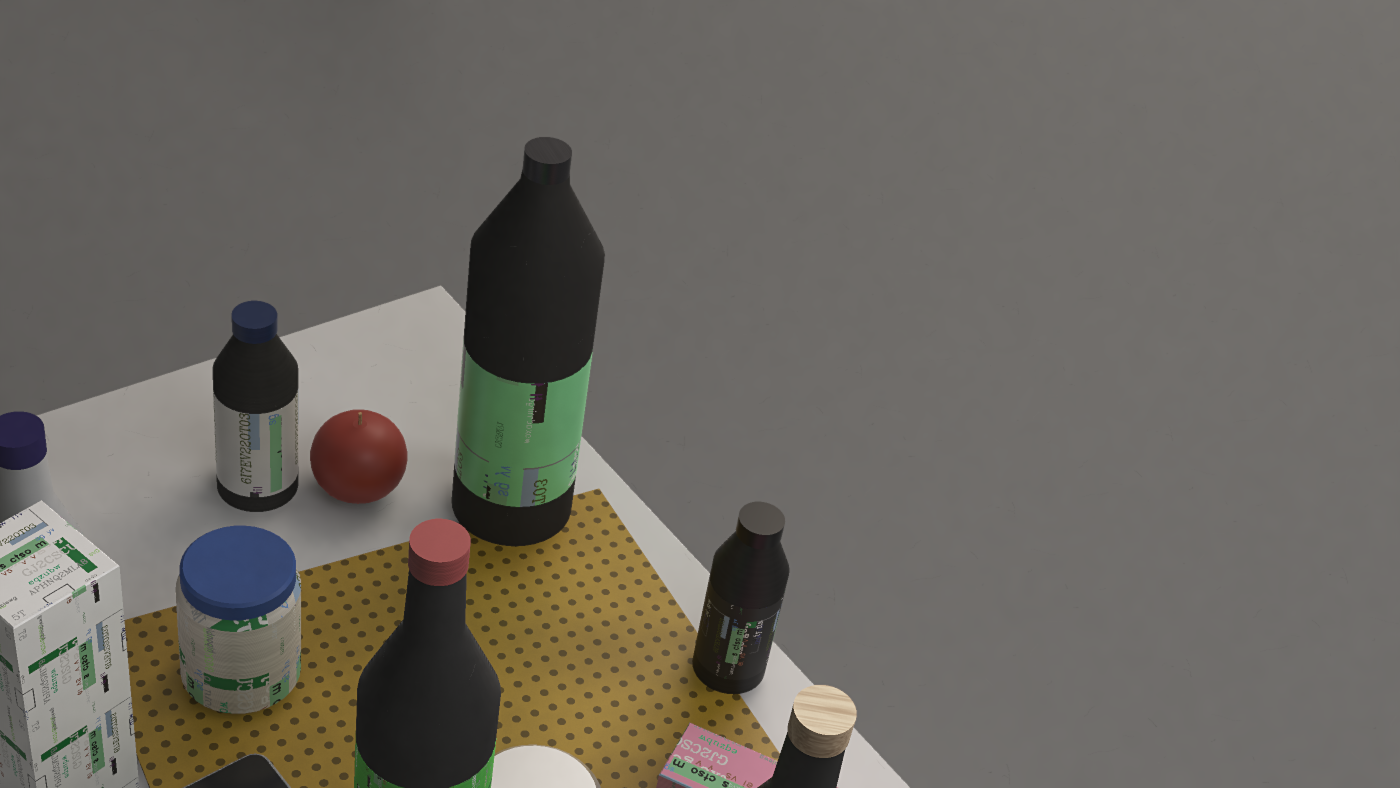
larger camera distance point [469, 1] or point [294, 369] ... point [469, 1]
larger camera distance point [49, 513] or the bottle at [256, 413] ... the bottle at [256, 413]
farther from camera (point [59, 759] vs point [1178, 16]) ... point [1178, 16]
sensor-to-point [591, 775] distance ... 1.16 meters
